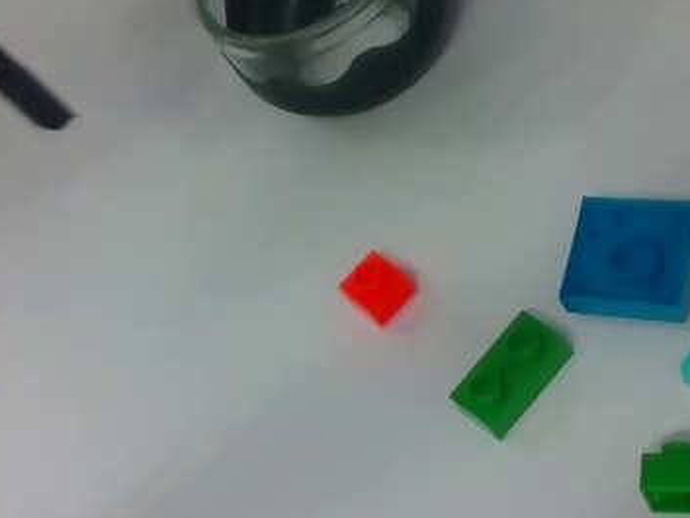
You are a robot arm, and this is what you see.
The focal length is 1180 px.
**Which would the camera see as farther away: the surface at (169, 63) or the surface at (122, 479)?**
surface at (169, 63)

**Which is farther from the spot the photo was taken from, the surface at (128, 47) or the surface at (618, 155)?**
surface at (128, 47)

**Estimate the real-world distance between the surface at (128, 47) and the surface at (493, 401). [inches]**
9

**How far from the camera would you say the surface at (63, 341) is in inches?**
15

